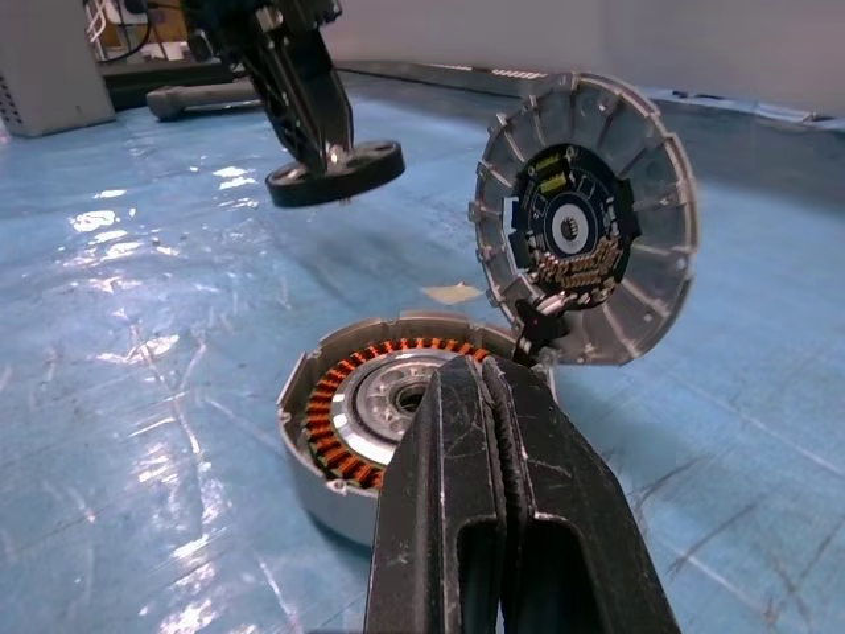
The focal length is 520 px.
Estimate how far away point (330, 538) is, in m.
0.159
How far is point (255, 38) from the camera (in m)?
0.248
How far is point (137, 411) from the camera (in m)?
0.213
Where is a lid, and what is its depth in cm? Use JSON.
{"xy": [585, 205], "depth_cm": 16.2}
